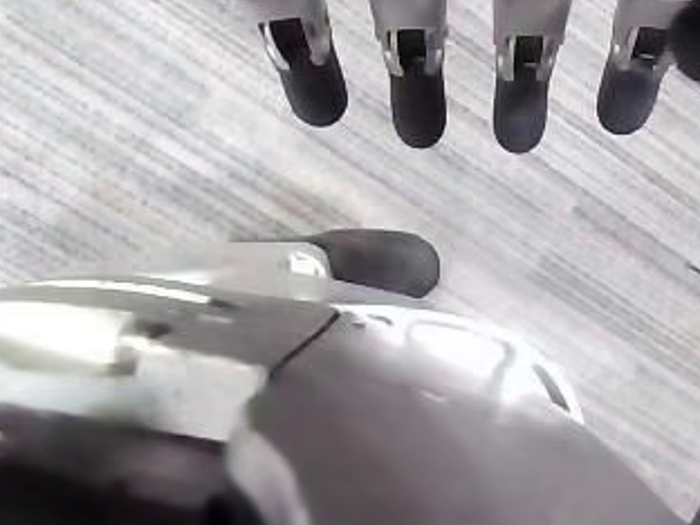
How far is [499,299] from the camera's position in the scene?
0.577m

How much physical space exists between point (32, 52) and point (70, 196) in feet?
0.349

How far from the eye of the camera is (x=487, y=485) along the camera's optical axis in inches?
3.23

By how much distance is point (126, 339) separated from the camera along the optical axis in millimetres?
103

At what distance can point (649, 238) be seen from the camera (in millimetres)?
577

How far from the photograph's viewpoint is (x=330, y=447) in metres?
0.076

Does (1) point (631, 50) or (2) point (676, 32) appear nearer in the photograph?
(2) point (676, 32)

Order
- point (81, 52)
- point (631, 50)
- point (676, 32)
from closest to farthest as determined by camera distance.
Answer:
point (676, 32), point (631, 50), point (81, 52)

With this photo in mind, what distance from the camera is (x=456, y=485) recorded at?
7.8cm

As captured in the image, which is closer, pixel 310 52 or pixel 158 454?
pixel 158 454

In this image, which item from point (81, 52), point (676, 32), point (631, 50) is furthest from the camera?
point (81, 52)

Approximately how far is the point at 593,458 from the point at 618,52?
0.425 feet

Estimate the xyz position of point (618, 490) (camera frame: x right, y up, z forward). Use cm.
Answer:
(3.0, -2.6, 7.2)

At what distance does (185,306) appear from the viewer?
0.133 meters

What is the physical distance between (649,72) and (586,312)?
0.433m

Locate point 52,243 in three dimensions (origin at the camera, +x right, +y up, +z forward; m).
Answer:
(-0.215, 0.013, 0.572)

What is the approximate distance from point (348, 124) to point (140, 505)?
522mm

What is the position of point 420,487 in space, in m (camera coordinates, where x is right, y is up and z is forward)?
(0.008, -0.025, 0.074)

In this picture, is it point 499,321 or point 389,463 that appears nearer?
point 389,463

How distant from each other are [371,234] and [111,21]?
0.246 m

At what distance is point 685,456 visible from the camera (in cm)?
57.7

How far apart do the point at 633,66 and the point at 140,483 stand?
0.157 m

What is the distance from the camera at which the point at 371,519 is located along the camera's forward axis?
65mm
